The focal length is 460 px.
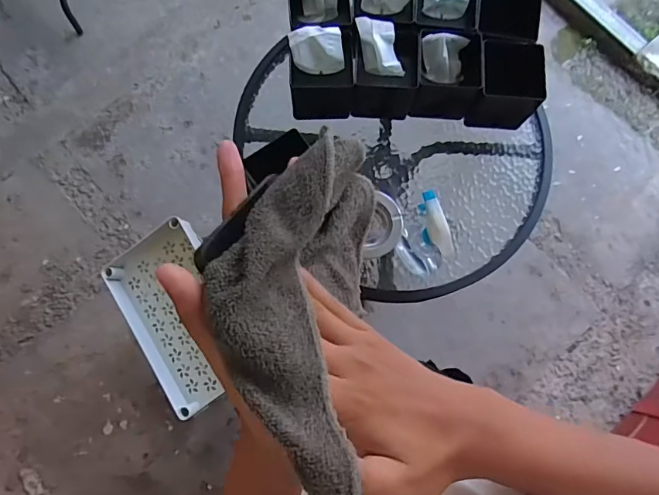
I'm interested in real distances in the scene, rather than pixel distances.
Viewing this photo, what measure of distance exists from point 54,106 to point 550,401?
203.6 centimetres

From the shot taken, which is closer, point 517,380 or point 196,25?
point 517,380

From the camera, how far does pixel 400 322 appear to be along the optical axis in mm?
1458

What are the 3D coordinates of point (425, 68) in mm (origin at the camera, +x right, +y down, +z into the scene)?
(177, -332, 846)

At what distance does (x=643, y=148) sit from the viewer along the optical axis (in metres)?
1.74

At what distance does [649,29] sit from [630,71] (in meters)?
0.26

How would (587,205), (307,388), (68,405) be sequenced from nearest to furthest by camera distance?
(307,388)
(68,405)
(587,205)

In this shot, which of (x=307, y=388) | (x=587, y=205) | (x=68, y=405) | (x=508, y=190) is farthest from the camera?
(x=587, y=205)

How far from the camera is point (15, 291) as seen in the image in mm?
1531

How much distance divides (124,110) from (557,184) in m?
1.60

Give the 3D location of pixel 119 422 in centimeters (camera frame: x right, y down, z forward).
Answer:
(-67.4, 56.2, 146.4)

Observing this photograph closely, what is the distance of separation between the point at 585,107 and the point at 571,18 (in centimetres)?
36.4

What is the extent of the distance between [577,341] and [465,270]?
3.172ft

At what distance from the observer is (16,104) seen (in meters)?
1.70

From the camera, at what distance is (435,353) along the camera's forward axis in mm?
1408

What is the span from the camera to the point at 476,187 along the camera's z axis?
0.87 metres

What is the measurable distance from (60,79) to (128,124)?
13.11 inches

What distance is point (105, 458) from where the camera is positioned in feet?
4.70

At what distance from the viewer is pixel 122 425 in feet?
4.78

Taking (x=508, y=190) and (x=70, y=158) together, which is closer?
(x=508, y=190)

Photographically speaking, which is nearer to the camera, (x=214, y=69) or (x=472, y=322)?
(x=472, y=322)

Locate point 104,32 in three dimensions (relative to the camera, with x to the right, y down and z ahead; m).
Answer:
(-0.858, -0.823, 1.743)

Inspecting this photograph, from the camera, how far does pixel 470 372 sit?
1.43 m
